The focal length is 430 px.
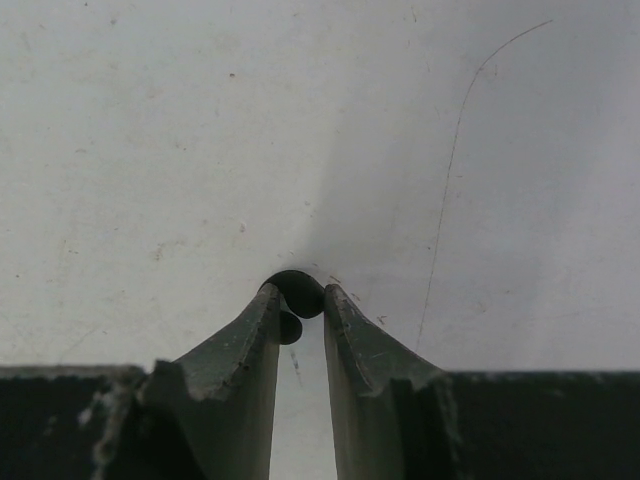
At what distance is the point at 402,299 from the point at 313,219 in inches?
1.98

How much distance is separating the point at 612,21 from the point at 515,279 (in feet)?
0.36

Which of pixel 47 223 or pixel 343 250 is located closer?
pixel 47 223

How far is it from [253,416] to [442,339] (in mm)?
109

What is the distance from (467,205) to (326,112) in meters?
0.07

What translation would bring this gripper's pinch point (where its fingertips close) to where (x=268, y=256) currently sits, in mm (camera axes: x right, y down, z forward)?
(-11, -12, 4)

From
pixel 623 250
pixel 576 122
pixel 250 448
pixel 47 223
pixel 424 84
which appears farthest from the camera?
pixel 623 250

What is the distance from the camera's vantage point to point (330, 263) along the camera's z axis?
0.16 meters

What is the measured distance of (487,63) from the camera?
163 millimetres

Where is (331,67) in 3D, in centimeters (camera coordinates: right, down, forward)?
(0.4, -5.8, 14.6)

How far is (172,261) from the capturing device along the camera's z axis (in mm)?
144

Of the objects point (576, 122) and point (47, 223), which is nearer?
point (47, 223)

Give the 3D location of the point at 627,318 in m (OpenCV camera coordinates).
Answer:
(0.148, 0.038, 0.212)

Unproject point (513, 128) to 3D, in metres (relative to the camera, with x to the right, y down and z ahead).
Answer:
(0.076, -0.044, 0.172)

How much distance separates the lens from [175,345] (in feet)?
0.49

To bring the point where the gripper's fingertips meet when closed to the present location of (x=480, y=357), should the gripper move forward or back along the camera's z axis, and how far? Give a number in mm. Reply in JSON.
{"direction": "forward", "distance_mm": 42}

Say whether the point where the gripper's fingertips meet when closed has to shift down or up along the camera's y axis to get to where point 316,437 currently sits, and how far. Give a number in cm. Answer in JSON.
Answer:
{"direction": "down", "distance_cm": 6.3}

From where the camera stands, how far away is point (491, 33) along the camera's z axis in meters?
0.16

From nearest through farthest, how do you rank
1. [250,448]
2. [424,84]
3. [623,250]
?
[250,448], [424,84], [623,250]

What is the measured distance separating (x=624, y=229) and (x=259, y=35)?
0.18 meters

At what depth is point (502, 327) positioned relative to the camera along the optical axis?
0.19 m

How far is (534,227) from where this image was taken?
18.5 centimetres

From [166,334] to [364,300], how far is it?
2.93 inches

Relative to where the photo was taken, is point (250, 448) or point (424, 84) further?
point (424, 84)

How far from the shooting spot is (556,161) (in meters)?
0.18

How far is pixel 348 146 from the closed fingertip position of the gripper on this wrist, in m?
0.05

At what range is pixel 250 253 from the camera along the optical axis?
15.1 cm
